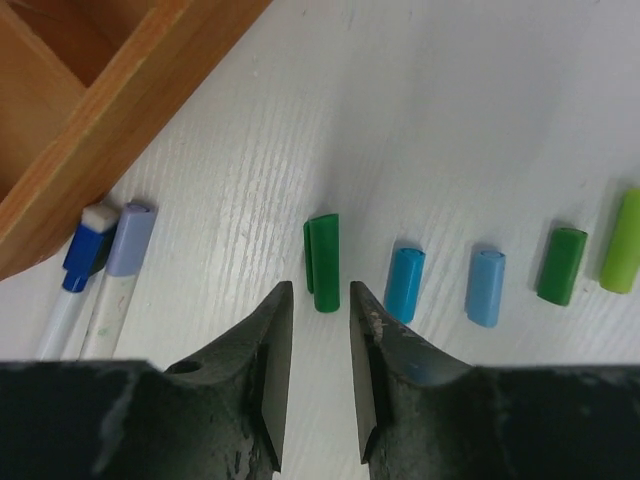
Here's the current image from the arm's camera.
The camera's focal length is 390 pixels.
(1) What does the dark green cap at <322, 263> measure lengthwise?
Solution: 0.041 metres.
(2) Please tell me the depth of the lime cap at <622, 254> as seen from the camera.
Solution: 0.153 metres.
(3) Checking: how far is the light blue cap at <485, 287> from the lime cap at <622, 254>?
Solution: 0.055 metres.
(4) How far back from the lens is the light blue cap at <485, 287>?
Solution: 0.159 metres.
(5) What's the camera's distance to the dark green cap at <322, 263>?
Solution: 0.158 metres.
